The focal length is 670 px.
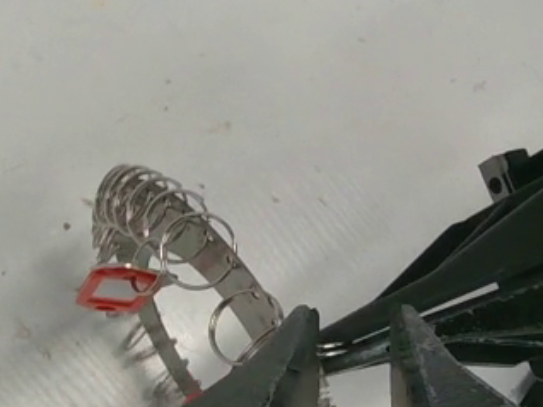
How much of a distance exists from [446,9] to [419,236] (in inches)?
7.48

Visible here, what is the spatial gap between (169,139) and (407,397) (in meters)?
0.29

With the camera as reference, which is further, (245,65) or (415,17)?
(415,17)

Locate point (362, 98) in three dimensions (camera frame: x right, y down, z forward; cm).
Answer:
(6.0, -6.8, 43.6)

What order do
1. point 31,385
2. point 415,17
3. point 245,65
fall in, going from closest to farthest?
point 31,385 → point 245,65 → point 415,17

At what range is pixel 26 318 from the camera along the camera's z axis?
1.030 ft

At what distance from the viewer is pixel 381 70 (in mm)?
451

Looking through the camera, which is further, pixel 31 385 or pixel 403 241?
pixel 403 241

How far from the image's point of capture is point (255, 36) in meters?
0.42

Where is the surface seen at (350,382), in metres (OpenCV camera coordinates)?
(0.044, 0.099, 0.364)

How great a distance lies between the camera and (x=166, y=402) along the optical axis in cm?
32.3

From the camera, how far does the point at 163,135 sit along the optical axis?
372mm

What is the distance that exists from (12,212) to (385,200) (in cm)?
20.9

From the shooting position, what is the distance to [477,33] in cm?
50.3

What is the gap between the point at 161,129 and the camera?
0.37 meters

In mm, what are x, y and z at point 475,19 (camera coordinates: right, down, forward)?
(157, -142, 507)

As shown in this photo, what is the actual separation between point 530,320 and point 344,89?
28.8 centimetres

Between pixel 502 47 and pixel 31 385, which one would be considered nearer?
pixel 31 385

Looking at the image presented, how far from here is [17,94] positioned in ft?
1.14

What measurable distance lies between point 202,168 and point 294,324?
0.831 feet

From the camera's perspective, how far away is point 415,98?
17.90 inches

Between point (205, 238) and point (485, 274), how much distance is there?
0.290ft

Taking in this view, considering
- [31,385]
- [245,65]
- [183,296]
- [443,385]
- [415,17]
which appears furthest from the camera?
[415,17]
